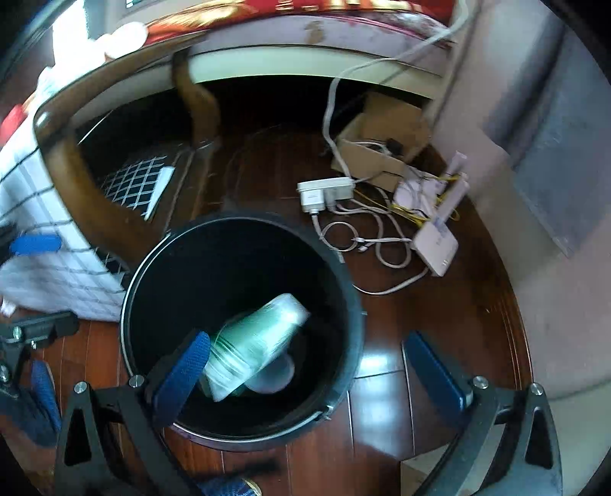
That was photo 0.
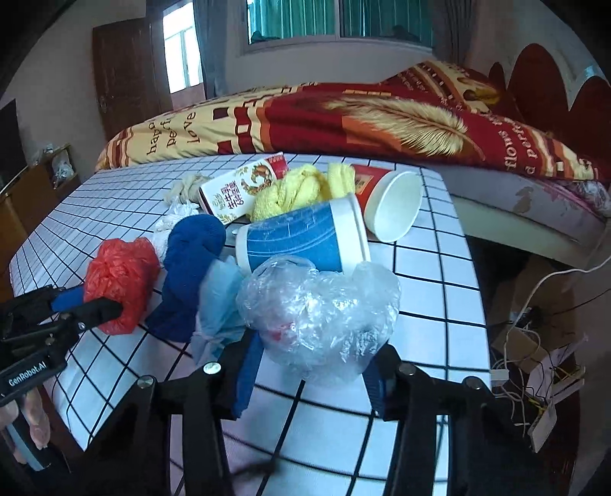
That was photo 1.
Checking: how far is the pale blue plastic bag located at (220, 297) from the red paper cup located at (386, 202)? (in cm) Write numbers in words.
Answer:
fifteen centimetres
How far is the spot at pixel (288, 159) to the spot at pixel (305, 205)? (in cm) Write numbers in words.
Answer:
twenty-five centimetres
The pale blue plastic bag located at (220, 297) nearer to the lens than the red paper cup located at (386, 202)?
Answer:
yes
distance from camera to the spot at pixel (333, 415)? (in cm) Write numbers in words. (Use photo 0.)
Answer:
thirty-five centimetres
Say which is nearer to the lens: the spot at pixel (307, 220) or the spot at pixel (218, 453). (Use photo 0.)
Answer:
the spot at pixel (218, 453)
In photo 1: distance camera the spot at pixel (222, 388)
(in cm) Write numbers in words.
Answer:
seven centimetres
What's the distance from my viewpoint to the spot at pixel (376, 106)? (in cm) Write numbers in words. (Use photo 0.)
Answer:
sixty-five centimetres
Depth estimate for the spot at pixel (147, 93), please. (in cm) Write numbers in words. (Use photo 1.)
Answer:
one hundred sixty-two centimetres
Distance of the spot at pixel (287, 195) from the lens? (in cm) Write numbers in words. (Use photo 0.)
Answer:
sixty centimetres
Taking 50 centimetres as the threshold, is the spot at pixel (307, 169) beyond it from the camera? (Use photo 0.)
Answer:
yes
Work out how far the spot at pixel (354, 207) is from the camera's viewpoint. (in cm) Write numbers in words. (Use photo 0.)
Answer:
fifty-nine centimetres
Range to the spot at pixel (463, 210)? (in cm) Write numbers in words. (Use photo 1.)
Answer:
forty-five centimetres
